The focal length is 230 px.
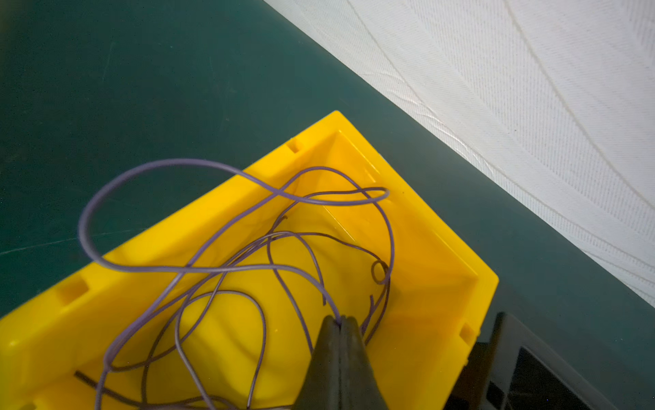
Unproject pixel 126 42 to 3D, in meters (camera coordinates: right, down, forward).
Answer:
(-0.213, -0.149, 0.233)

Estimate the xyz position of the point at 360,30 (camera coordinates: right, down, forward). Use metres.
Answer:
(0.033, -0.210, 0.308)

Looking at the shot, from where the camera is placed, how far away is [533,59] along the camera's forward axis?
0.722 feet

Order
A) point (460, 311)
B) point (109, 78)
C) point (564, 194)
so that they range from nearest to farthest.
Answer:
point (460, 311) < point (109, 78) < point (564, 194)

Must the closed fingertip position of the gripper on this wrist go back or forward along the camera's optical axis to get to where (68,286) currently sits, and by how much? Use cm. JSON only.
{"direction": "back", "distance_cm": 2.0}

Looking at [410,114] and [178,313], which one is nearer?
[178,313]

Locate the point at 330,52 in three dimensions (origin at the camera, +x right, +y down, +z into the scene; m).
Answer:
(-0.007, -0.197, 0.330)

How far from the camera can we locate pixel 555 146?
0.248 m

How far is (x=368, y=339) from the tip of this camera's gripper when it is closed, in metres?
0.077

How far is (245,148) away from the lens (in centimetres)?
21.3

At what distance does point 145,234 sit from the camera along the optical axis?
87mm

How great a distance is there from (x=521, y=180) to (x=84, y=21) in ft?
1.670

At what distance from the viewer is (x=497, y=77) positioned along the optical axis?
24.6 cm

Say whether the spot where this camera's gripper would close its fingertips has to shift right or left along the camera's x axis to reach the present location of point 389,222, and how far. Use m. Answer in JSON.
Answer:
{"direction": "right", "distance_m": 0.033}

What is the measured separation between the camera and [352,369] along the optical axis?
0.216ft

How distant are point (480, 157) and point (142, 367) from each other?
0.366 m

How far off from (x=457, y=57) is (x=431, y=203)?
0.157m

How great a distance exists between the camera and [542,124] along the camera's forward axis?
24.4cm

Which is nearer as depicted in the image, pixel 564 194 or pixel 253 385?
pixel 253 385

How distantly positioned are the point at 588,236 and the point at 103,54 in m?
0.556

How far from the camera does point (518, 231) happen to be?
0.253m

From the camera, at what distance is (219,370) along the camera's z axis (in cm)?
13.0

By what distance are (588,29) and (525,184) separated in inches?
5.95

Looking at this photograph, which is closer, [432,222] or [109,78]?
[432,222]

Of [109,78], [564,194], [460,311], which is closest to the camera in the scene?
[460,311]

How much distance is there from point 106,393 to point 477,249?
0.276 metres

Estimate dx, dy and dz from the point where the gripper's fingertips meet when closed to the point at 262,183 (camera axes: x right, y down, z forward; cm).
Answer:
(-3.4, -5.8, 1.0)
